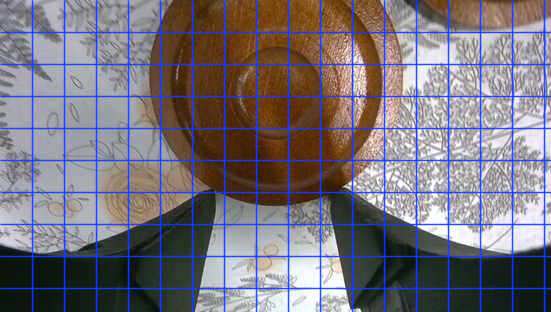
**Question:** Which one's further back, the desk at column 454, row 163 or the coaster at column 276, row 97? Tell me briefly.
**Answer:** The desk, it's more distant.

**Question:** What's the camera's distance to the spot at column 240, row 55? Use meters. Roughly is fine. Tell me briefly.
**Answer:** I'd say 0.12 meters.

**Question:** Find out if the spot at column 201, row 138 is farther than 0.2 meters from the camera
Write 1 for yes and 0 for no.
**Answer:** 0

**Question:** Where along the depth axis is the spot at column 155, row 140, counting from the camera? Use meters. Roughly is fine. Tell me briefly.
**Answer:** Looks like 0.14 meters.

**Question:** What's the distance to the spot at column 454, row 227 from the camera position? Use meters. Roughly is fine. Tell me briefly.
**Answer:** It's 0.16 meters away.

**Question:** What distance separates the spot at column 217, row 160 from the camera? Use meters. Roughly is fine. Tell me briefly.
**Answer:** Roughly 0.13 meters from the viewpoint.

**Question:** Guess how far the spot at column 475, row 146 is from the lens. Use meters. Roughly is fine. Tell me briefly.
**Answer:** It's about 0.14 meters away.

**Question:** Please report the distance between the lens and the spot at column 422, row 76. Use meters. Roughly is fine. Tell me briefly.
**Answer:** Somewhere near 0.13 meters.

